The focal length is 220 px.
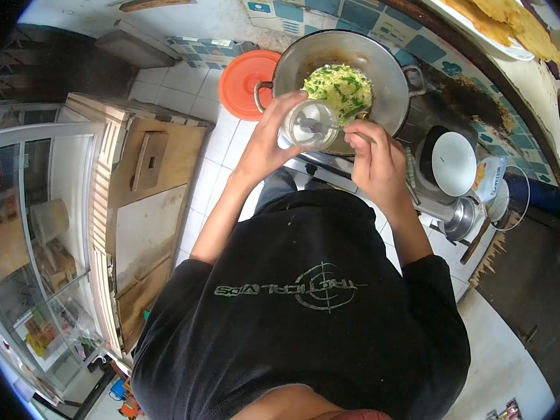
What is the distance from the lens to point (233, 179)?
0.34 meters

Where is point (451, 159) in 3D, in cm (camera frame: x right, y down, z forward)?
(57.6, -17.2, 53.9)

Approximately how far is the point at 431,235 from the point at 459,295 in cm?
65.2

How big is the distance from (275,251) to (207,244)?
5.24 inches

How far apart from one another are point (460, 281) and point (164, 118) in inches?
93.93

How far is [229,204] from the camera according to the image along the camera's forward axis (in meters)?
0.35

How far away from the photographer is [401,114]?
471 mm

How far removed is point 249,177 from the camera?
1.078 ft

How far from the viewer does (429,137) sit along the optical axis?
589mm

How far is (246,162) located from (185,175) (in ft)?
3.29

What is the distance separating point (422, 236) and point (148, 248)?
1268 millimetres

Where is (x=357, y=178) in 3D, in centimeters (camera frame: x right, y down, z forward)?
(9.2, -3.7, 24.4)

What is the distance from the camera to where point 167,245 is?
130.0 centimetres

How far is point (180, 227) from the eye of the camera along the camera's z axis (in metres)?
1.40

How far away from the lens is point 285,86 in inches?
19.65

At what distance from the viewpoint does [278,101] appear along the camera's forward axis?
10.93 inches

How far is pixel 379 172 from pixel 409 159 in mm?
470

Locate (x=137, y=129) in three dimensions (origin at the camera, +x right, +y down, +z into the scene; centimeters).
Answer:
(-53.3, -29.6, 63.2)
